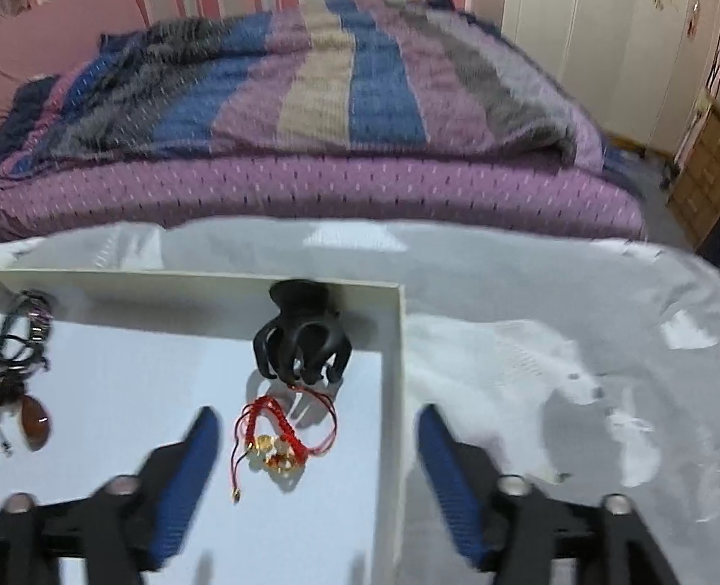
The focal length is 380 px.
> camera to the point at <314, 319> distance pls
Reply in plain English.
Around 19.1 centimeters.
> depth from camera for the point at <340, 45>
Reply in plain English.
It's 114.6 centimeters away.
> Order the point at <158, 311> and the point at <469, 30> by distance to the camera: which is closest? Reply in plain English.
the point at <158, 311>
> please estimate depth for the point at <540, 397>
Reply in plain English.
20.3 centimeters.
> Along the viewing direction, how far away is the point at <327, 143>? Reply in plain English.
I'd say 78.0 centimeters.
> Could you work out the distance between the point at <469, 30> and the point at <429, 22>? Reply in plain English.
Straight line: 18.9 centimeters.
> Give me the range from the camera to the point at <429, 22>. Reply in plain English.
The camera is 148.2 centimeters from the point at <429, 22>.
